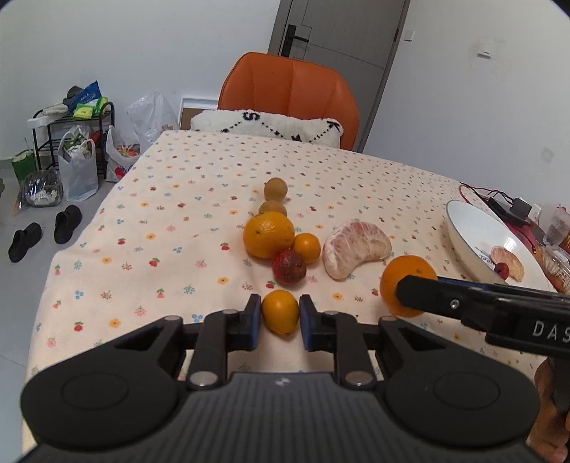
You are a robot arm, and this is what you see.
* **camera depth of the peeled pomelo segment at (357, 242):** 23.6 cm.
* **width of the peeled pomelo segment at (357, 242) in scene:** 3.9 cm.
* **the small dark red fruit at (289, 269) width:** 2.4 cm.
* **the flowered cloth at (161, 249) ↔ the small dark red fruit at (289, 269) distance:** 9.9 cm.
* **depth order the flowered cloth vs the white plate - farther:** The white plate.
